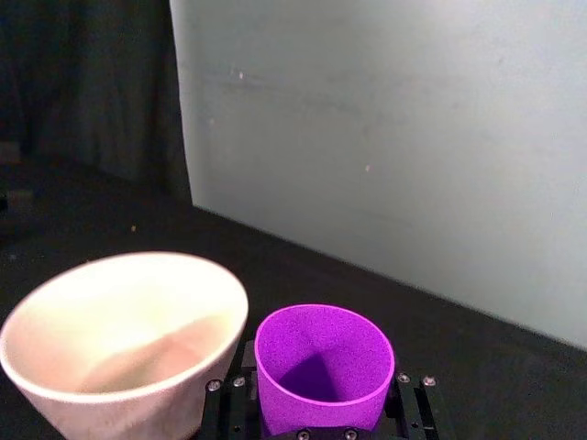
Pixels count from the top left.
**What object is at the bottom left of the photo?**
A pale bowl or wide cup

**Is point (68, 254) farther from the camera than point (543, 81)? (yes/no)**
no

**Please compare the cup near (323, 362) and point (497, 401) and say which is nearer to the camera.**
the cup near (323, 362)

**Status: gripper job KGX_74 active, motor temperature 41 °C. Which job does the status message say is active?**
KGX_74

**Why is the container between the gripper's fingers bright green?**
It isn't green; the container between the gripper's fingers is purple.

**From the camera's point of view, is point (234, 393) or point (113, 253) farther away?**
point (113, 253)

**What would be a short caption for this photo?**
Two open containers on a black surface

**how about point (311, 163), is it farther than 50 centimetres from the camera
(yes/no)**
yes

